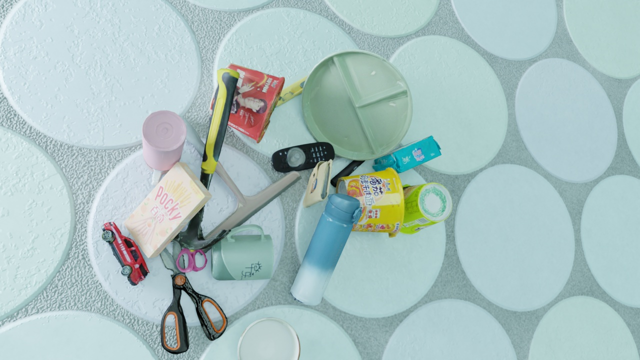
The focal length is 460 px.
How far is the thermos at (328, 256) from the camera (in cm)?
85.7
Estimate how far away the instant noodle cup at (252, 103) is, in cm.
88.2
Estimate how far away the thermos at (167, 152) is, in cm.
77.8
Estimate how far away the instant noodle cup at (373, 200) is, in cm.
92.7
